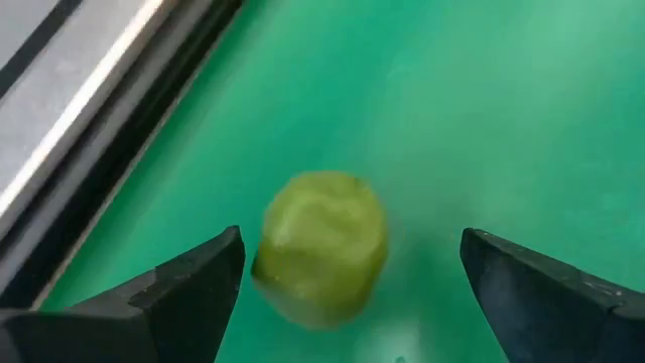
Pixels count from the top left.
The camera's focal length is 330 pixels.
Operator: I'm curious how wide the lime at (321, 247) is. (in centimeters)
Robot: 4.2 centimeters
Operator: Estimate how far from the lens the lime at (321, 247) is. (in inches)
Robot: 4.0 inches
